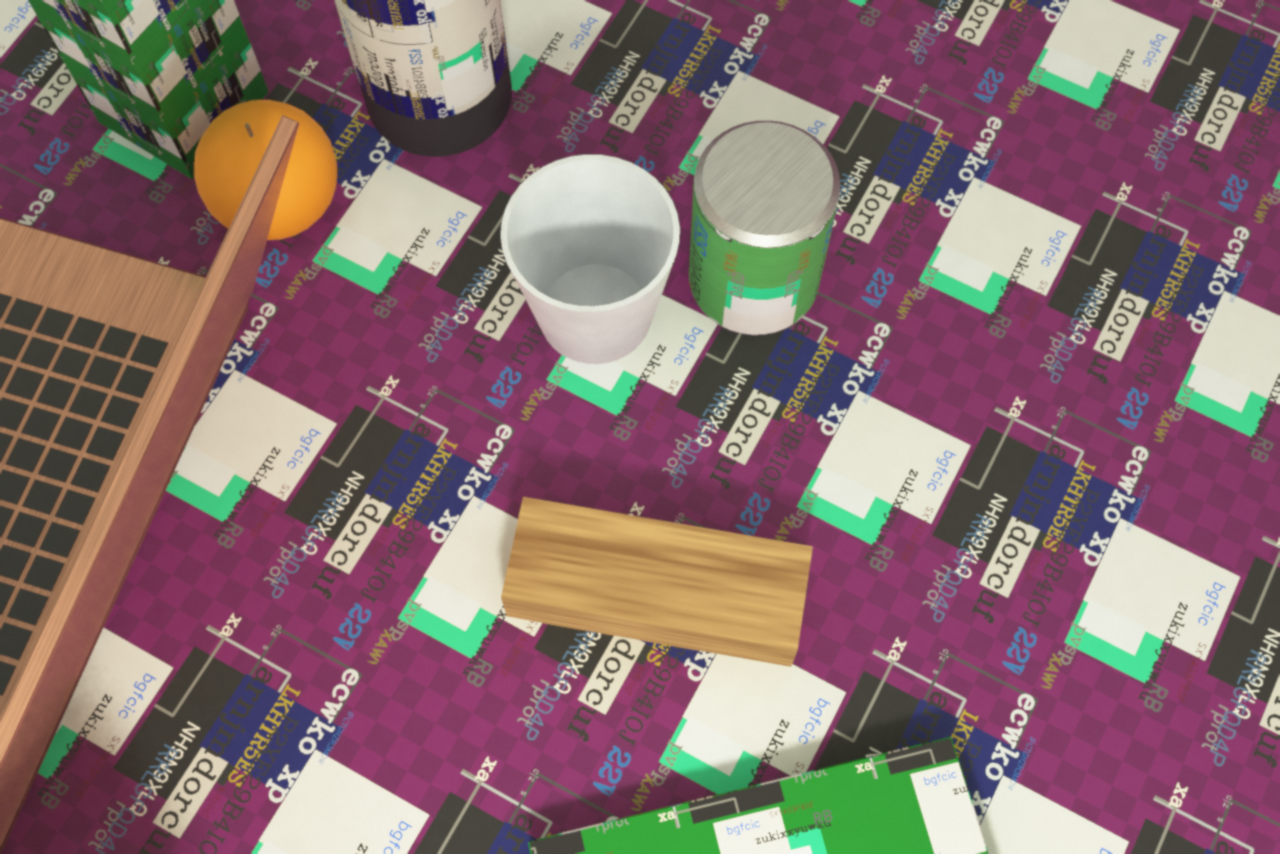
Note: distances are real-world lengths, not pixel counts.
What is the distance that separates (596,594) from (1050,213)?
0.35 metres

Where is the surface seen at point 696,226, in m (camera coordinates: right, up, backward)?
(0.029, 0.104, -0.811)

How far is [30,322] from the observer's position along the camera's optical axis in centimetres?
86.8

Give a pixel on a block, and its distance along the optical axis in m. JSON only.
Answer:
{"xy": [657, 581], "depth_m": 0.786}

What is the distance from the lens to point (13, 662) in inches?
31.36

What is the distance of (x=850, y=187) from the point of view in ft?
3.00

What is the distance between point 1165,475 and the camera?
845mm

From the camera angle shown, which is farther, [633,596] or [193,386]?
[633,596]

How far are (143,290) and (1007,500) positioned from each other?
491 mm

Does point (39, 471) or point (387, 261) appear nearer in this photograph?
point (39, 471)

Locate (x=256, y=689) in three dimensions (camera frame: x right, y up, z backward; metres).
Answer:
(-0.197, -0.135, -0.803)

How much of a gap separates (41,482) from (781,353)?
40.6 cm

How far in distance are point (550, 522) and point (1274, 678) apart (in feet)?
1.25

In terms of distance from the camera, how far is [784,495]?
2.762ft

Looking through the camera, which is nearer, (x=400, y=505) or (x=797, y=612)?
(x=797, y=612)

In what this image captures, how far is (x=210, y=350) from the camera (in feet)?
2.43

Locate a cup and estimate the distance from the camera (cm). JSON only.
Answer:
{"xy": [591, 253], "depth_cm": 88.1}

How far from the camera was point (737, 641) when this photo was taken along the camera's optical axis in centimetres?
77.9

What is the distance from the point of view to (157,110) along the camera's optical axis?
2.788 ft
